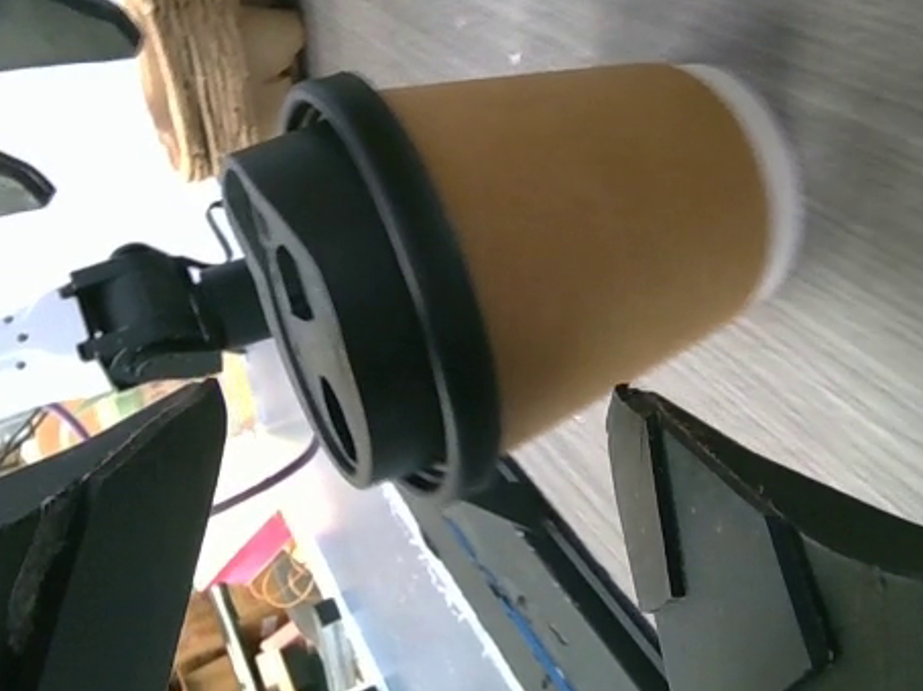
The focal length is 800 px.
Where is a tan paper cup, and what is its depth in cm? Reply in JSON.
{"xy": [621, 200], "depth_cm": 14.6}
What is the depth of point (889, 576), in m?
0.06
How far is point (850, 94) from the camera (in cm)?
15.1
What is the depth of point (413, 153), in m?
0.14
